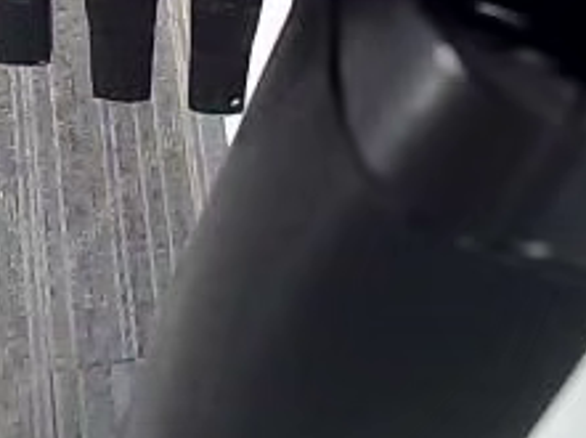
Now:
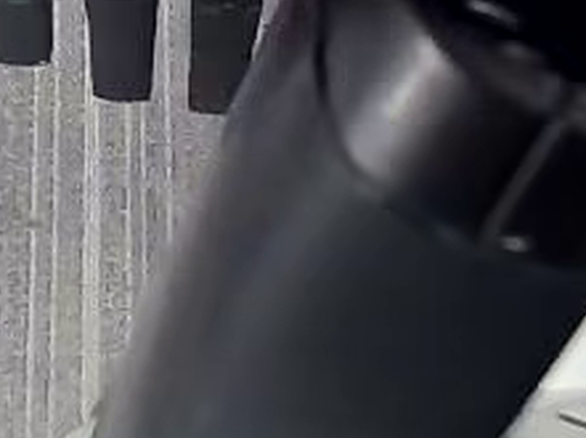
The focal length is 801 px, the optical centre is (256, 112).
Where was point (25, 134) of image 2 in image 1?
out of view
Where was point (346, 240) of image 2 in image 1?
on the gripper
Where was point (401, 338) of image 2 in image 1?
on the gripper
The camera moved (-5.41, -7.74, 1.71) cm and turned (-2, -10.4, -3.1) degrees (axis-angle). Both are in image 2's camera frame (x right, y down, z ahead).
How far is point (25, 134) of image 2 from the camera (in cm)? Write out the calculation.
Match in image 1: out of view, so can't triangulate
Estimated depth ≈ 65.2 cm
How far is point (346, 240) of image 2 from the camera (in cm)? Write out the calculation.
Match in image 1: it moves with the camera, so can't triangulate
Estimated depth ≈ 5.7 cm
